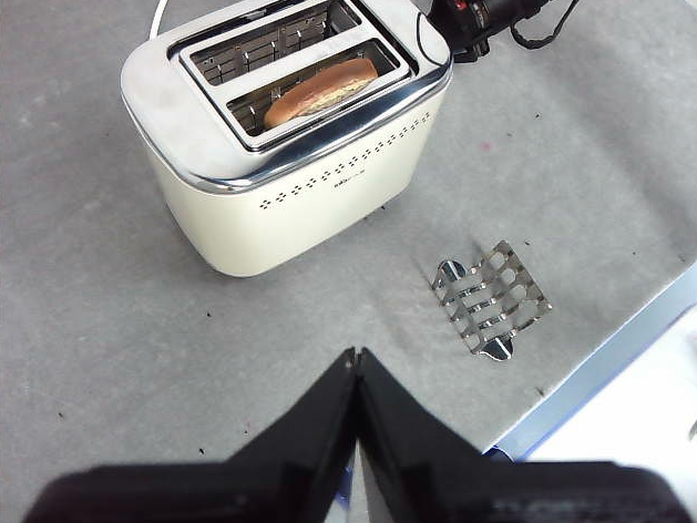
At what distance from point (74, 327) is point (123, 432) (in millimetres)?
109

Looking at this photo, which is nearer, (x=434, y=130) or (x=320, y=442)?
(x=320, y=442)

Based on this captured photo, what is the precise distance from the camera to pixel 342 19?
0.434 metres

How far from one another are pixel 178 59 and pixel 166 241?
196mm

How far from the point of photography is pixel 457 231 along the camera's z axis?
0.557m

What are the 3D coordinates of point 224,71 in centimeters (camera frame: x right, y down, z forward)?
(-10.1, -15.5, 41.3)

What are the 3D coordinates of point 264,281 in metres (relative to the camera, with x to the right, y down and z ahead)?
(-0.085, 0.021, 0.507)

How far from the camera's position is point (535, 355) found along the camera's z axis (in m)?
0.508

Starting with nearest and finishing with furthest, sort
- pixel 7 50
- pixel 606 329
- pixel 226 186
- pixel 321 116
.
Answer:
pixel 226 186 < pixel 321 116 < pixel 606 329 < pixel 7 50

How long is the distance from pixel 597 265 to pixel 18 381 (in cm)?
58.6

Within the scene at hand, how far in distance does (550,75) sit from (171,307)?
0.555 m

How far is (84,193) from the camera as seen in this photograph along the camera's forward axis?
0.525 meters

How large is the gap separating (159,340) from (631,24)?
30.07 inches

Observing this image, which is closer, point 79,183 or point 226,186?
point 226,186

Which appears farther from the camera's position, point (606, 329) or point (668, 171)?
point (668, 171)

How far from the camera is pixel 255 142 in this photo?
0.354 metres

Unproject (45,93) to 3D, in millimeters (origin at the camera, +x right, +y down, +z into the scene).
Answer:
(-337, -188, 570)

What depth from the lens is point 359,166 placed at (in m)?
0.416

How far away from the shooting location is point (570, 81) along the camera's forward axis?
66.7cm

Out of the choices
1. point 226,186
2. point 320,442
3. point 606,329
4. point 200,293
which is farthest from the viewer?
point 606,329

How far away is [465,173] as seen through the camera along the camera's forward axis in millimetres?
589

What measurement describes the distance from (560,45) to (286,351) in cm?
56.0

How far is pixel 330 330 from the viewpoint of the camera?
0.494 m
